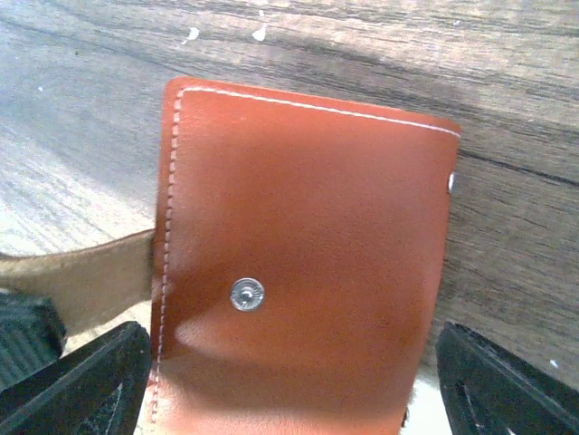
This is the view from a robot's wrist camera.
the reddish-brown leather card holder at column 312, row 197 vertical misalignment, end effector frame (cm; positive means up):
4
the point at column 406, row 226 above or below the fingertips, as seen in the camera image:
above
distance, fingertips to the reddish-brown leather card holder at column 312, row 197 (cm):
4
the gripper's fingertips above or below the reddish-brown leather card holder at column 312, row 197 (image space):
below
